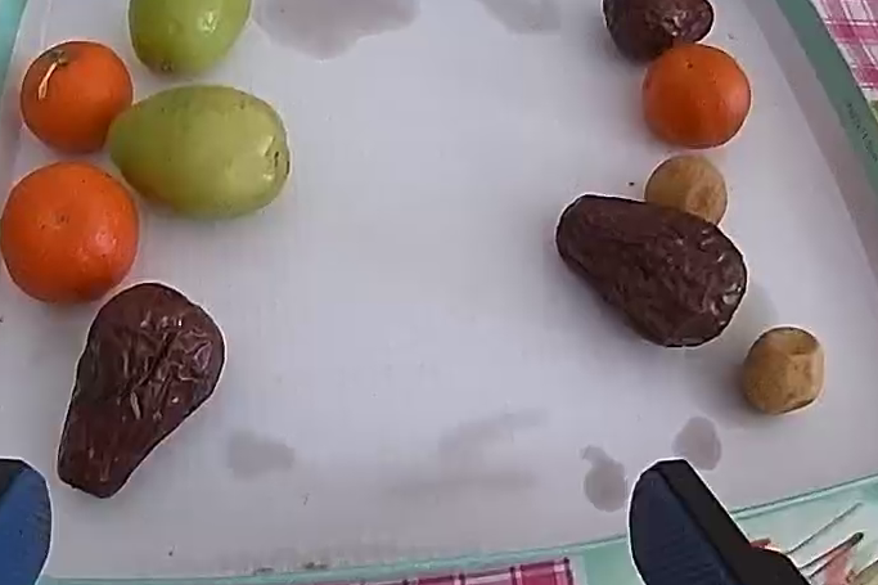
(1) 5.7 centimeters: is the wrinkly dark brown fruit at (148, 365) wider than that?
Solution: No
(2) Depth reading at the wrinkled brown fruit at (656, 10)? Give it in cm. Reply in plain English.
Solution: Approximately 24.2 centimeters.
(3) Which is nearer in depth, the smaller tangerine at (77, 86) or the wrinkly dark brown fruit at (148, 365)? Reply in plain English.
Solution: It's the wrinkly dark brown fruit.
